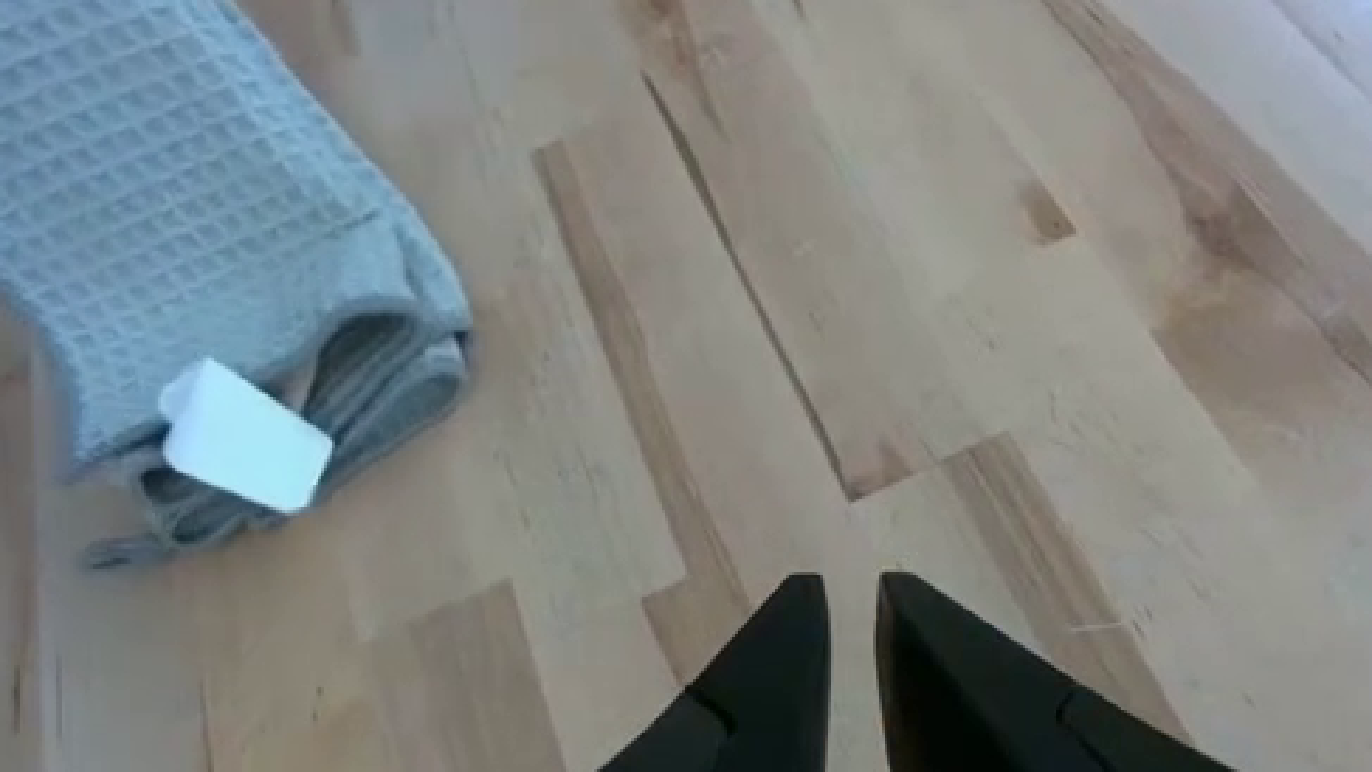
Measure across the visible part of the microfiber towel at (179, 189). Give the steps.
Physical span ≈ 9.6 cm
Endpoints: (12, 305), (313, 97)
Apparent span = √((313 − 12)² + (305 − 97)²) = 366 px
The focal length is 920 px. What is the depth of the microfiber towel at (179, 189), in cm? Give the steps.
Distance from the camera = focal length × physical span ÷ apparent span = 920 × 9.6 ÷ 366 = 24.1 cm
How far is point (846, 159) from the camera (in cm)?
27.1
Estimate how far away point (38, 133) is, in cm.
22.9
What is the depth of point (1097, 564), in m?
0.212
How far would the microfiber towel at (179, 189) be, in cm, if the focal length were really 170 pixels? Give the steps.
Distance from the camera = focal length × physical span ÷ apparent span = 170 × 9.6 ÷ 366 = 4.5 cm
